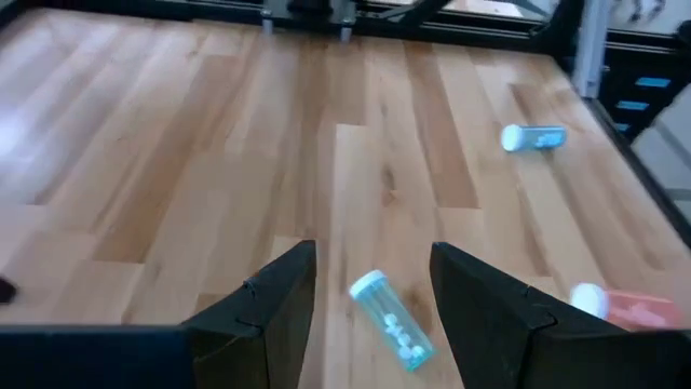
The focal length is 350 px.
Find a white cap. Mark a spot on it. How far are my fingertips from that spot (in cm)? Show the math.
Where the fingertips would meet: pixel (380, 258), depth: about 11.0 cm
White cap: pixel (375, 275), depth: about 23.2 cm
Ahead = object depth - fingertip depth = 23.2 - 11.0 = 12.2 cm
Right of the fingertips: about 0.8 cm
Down from the fingertips: about 3.2 cm
Straight-line distance = sqrt(ahead^2 + right^2 + down^2) = sqrt(12.2^2 + 0.8^2 + 3.2^2) = 12.6 cm
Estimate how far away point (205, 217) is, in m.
0.276
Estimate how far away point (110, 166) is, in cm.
29.9
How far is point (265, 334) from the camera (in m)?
0.056
